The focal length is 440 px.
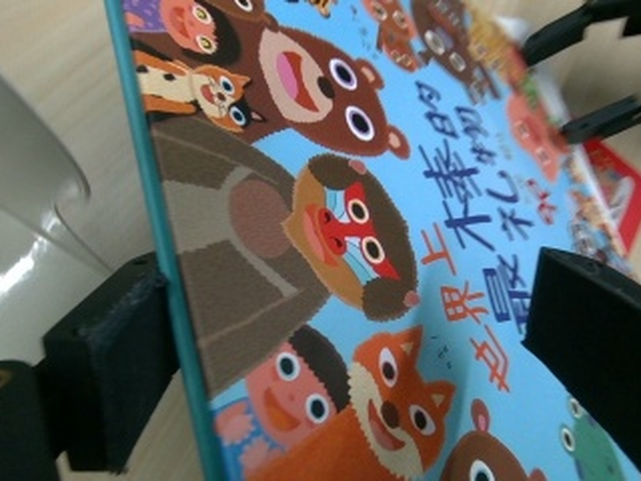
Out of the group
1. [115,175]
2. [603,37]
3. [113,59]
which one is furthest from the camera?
[603,37]

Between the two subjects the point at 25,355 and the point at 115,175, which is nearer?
the point at 25,355

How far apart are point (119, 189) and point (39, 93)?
67 millimetres

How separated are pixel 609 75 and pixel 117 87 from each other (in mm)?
357

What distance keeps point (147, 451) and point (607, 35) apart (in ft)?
1.442

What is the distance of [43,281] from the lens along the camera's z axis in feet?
0.628

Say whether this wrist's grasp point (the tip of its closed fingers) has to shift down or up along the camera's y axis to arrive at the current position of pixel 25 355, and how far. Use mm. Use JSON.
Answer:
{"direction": "down", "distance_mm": 41}

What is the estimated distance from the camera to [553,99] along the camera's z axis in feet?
0.940

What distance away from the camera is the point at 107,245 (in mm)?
205

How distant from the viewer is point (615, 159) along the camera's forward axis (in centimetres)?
30.7

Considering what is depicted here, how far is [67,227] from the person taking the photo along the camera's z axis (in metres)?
0.203

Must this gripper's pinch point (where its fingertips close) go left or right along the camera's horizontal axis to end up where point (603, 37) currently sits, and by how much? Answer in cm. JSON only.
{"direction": "right", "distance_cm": 22.2}

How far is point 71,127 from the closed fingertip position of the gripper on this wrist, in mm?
184

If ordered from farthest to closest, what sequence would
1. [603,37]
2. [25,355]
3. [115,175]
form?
[603,37]
[115,175]
[25,355]

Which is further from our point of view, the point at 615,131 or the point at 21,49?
the point at 615,131

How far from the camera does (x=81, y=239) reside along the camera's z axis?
203 mm

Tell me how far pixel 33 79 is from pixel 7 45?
24 millimetres

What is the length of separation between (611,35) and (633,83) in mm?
47

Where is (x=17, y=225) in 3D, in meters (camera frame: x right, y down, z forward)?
(-0.138, -0.007, 0.196)

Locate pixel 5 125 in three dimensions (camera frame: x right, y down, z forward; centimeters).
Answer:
(-15.4, -5.6, 21.1)

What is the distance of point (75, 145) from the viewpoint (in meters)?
0.217

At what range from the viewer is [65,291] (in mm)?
192

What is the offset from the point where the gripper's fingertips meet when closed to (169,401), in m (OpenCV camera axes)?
(-0.076, 0.064, 0.078)

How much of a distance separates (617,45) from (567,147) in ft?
0.534

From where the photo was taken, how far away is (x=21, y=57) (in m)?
0.224

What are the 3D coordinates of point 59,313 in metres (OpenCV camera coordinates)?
(-0.114, 0.032, 0.189)

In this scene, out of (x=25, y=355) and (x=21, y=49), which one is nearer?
(x=25, y=355)
